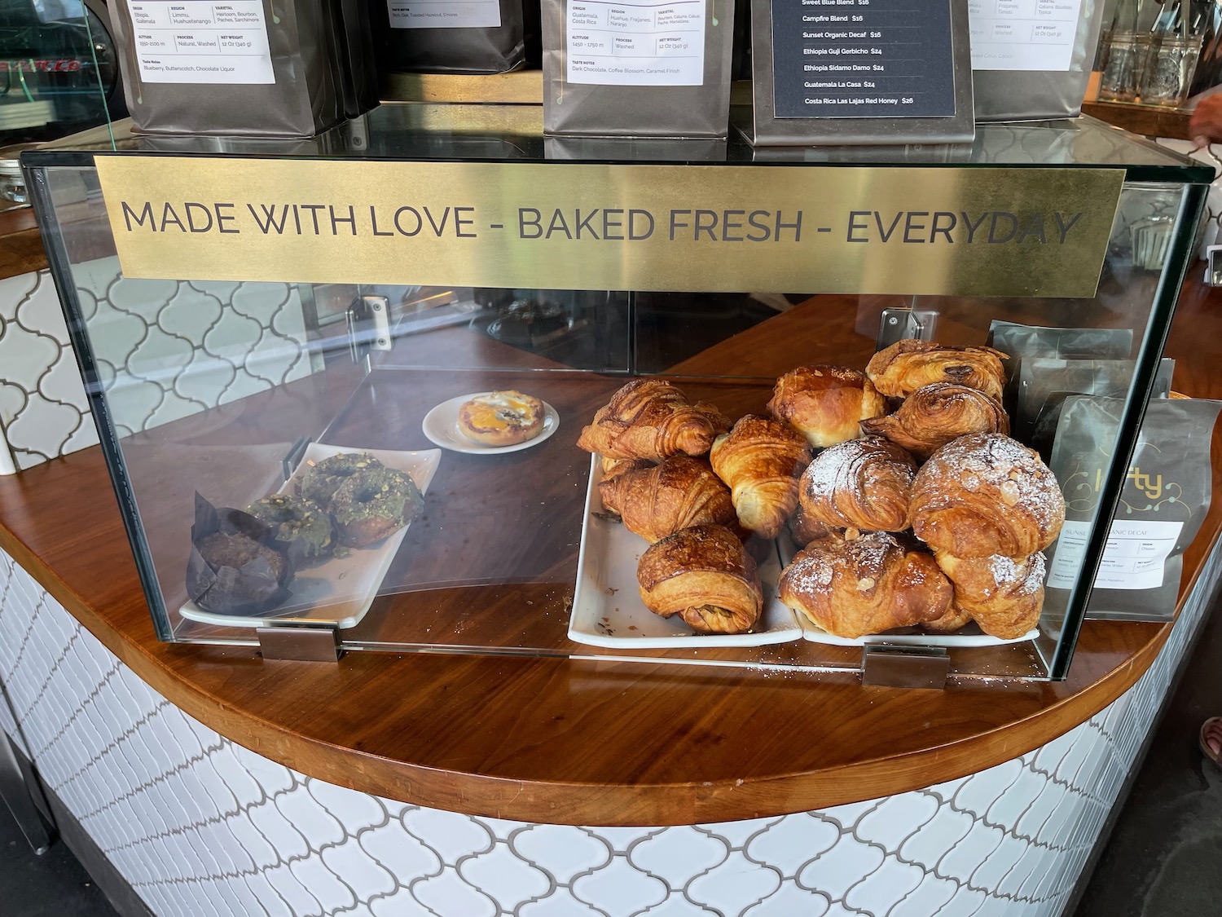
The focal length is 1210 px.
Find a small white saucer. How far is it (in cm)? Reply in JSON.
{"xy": [459, 443], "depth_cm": 116.6}
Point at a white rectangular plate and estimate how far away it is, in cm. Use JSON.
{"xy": [335, 575], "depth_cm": 108.2}
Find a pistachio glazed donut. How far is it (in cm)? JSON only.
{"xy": [374, 505], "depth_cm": 111.3}
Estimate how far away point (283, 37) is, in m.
0.869
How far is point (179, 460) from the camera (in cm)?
104.0
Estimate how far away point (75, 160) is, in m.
0.881
